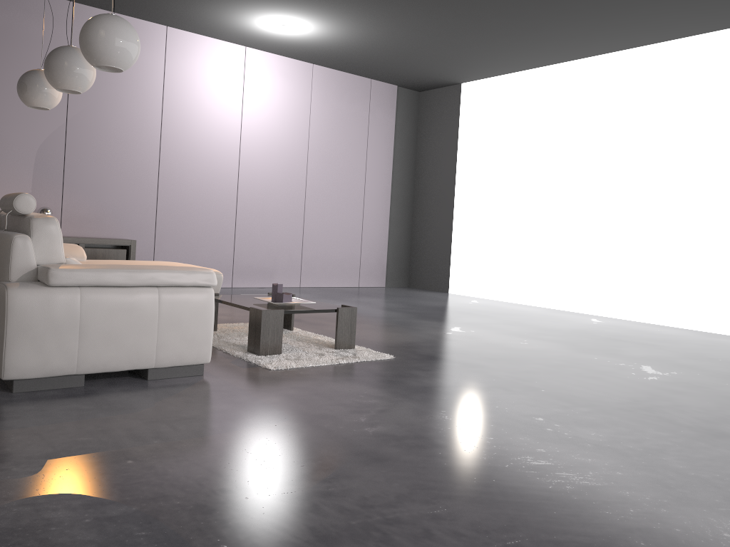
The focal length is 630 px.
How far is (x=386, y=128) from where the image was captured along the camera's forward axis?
927 cm

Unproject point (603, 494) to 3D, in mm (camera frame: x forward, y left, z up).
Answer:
(1937, -732, -775)

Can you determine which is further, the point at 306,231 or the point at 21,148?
the point at 306,231

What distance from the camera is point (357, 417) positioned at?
8.55 feet

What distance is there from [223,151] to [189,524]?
6510 mm

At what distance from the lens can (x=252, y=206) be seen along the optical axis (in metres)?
7.97

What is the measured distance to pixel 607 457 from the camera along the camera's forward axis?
2.28m

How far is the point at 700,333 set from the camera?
609 cm

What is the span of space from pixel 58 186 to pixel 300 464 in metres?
5.58

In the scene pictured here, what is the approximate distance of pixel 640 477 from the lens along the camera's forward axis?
2.10 m

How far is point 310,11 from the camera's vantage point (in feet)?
21.1

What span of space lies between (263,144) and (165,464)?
641 centimetres

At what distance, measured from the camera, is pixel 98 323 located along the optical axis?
111 inches

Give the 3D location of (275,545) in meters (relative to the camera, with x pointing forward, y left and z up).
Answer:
(1.50, 0.21, -0.72)

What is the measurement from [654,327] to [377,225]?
412 centimetres

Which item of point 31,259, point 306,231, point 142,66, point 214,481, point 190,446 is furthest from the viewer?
point 306,231

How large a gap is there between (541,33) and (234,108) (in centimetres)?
368

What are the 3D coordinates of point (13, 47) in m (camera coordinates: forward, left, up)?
(6.27, 3.48, 1.94)

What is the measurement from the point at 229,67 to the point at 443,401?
19.4 ft

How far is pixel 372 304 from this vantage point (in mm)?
6931

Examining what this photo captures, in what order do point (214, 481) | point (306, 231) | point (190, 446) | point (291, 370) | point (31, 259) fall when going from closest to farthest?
point (214, 481)
point (190, 446)
point (31, 259)
point (291, 370)
point (306, 231)

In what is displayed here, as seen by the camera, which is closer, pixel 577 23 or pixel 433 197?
pixel 577 23

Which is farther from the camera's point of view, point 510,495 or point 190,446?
point 190,446
